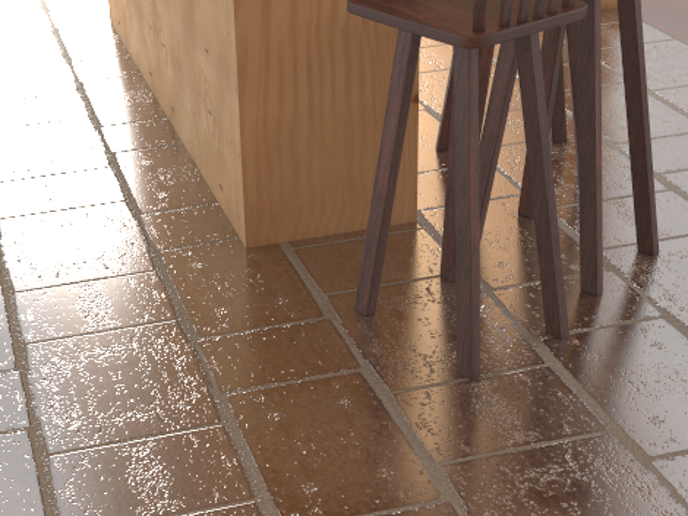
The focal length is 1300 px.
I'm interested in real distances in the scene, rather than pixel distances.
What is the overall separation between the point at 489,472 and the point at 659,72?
2744 mm

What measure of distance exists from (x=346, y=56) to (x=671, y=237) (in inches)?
42.6

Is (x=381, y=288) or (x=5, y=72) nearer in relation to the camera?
(x=381, y=288)

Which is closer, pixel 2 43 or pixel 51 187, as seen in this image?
pixel 51 187

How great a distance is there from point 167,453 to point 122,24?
3119mm

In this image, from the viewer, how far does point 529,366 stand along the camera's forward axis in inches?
127

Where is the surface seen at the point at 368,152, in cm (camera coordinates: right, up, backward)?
(7, 31, -382)

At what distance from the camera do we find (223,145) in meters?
3.91

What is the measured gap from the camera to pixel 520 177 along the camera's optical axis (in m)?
4.26

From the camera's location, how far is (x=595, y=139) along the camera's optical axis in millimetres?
3406

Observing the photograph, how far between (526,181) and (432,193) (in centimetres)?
35

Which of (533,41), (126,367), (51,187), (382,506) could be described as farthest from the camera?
(51,187)

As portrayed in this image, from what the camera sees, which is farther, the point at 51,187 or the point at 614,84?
the point at 614,84

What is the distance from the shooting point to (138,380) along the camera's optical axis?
3.18m

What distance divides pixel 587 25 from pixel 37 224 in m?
1.77

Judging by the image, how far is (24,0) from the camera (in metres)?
6.32

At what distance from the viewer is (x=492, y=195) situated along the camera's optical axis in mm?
4137

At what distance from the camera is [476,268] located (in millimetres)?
3092

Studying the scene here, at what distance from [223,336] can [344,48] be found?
902 millimetres

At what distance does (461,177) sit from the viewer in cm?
303

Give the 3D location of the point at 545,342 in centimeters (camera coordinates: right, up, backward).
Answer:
(50, -21, -333)

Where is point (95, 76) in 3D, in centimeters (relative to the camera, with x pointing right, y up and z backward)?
(-102, 75, -525)

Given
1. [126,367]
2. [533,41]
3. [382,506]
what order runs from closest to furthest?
1. [382,506]
2. [533,41]
3. [126,367]
